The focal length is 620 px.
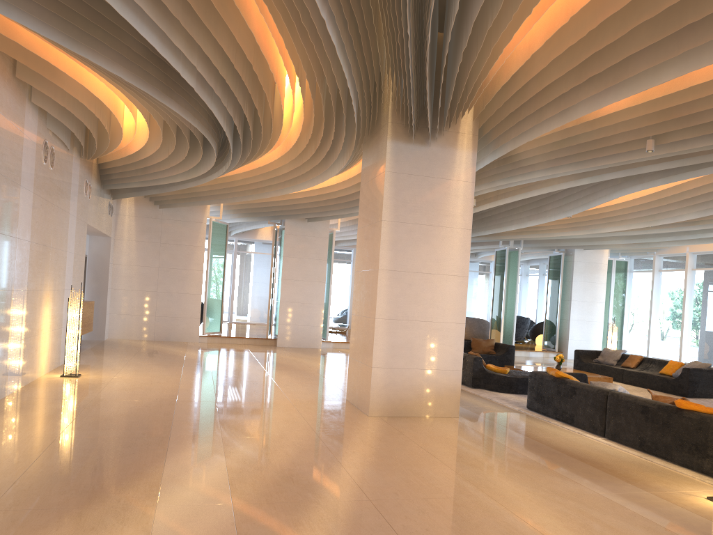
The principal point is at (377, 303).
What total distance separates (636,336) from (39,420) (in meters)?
18.6

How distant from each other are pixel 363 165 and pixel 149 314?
972 centimetres

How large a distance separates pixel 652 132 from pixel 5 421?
25.8 feet

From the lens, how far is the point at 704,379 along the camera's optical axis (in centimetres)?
1185

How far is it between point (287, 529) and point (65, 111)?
7425 millimetres

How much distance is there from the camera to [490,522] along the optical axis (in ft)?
14.1

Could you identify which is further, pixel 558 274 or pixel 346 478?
pixel 558 274

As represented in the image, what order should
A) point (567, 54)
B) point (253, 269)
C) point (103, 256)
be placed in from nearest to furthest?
point (567, 54)
point (103, 256)
point (253, 269)

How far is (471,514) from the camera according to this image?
14.5ft

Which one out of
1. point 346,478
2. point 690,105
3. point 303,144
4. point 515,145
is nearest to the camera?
point 346,478

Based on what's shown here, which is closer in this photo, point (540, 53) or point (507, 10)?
point (507, 10)

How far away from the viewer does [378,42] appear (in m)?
5.92

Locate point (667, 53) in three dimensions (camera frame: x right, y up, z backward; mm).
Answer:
(2340, 2019, -4992)

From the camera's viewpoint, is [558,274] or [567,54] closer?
[567,54]

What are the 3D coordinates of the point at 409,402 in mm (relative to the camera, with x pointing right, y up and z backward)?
(405, -1295, -8011)

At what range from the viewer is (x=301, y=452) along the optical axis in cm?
585

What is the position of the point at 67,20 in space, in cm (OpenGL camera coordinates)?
(-262, 238, -521)

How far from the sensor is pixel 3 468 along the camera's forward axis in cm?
476

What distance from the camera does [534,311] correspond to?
26837mm

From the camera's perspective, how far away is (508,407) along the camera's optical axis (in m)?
9.29

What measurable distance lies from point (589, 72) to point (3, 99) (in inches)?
242

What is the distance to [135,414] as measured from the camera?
7.02 m

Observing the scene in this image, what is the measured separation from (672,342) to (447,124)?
14.0 m
